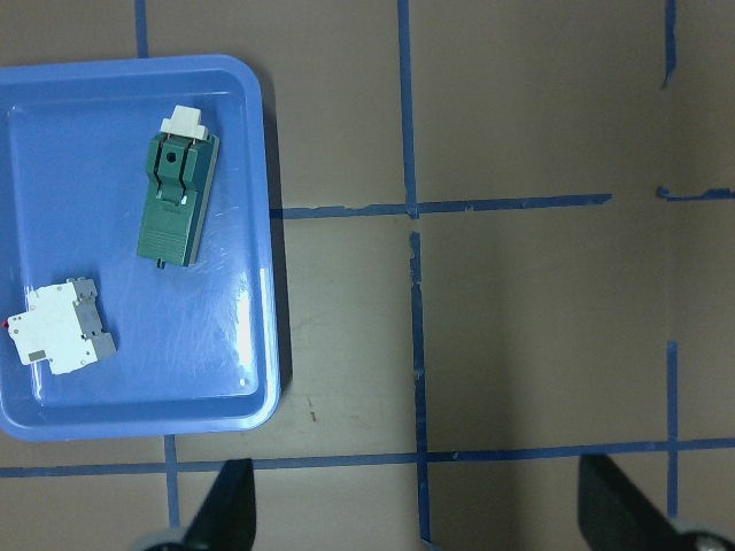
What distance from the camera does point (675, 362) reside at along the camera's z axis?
507mm

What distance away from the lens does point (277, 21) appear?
0.488m

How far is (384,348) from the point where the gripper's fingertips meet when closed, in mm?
346

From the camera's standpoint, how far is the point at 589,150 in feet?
1.626

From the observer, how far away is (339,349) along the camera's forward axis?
506 millimetres

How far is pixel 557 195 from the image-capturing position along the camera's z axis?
19.61 inches

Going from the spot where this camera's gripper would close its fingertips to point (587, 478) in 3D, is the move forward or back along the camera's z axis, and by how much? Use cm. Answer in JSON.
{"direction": "back", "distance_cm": 2.1}

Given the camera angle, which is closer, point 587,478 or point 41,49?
point 587,478

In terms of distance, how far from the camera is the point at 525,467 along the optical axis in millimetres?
514

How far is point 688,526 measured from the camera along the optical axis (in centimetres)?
51.7

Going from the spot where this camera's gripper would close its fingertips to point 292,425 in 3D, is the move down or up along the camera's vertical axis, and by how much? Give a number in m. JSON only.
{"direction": "down", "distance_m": 0.084}

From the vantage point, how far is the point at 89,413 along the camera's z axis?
1.633ft

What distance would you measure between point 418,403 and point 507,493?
123mm

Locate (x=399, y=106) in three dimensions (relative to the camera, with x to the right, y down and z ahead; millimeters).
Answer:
(26, -159, 493)

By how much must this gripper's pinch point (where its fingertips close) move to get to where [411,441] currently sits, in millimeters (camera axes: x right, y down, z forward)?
(27, 100, 352)

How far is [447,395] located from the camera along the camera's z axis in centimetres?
50.9

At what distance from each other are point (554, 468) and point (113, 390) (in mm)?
429

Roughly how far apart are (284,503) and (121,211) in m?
0.318

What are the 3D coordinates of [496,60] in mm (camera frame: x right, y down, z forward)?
(116, -200, 491)

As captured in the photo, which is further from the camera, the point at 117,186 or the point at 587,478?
the point at 117,186

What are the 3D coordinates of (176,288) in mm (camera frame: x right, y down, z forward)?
(-182, 10, 500)

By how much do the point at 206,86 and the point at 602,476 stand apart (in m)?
0.459

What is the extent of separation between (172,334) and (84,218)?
5.33 inches

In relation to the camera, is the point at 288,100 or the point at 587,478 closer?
the point at 587,478

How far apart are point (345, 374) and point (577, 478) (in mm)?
246
